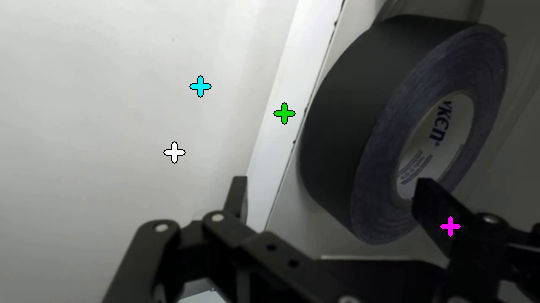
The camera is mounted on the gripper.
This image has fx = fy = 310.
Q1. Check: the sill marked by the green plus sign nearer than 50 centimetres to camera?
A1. yep

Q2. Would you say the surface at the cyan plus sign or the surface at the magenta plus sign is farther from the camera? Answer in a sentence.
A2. From the camera's viewpoint, the farther of the surface at the cyan plus sign and the surface at the magenta plus sign is the surface at the cyan plus sign.

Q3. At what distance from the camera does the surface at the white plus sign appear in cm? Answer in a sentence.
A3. The z-distance from the camera to the surface at the white plus sign is 21.9 centimetres.

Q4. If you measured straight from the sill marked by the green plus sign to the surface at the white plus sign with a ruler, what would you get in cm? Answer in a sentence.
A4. distance from the sill marked by the green plus sign to the surface at the white plus sign is roughly 8.2 centimetres

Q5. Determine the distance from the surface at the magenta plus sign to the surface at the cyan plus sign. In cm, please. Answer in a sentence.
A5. The Euclidean distance from the surface at the magenta plus sign to the surface at the cyan plus sign measures 16.3 centimetres.

